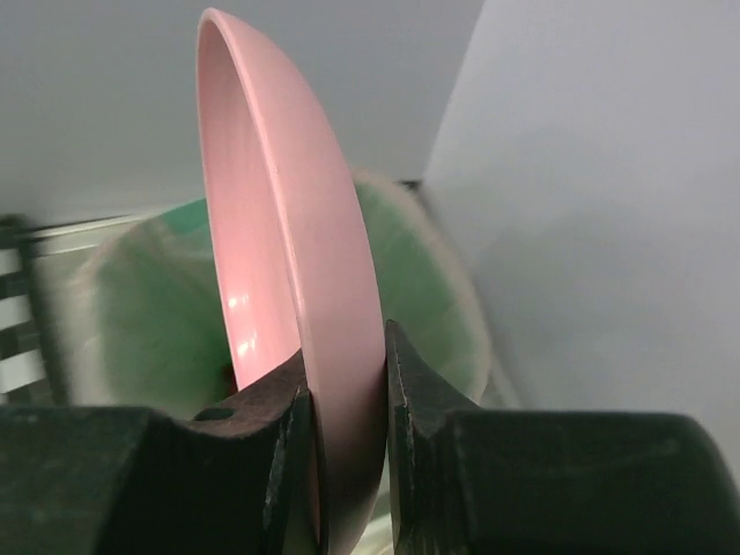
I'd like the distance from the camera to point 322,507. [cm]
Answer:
9.1 centimetres
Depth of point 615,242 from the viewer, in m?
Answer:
0.386 metres
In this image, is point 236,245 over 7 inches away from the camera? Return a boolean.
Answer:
true
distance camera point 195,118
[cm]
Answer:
50.9 centimetres
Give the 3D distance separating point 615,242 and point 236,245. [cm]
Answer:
31.1 centimetres
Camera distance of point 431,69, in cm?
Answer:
55.1 centimetres
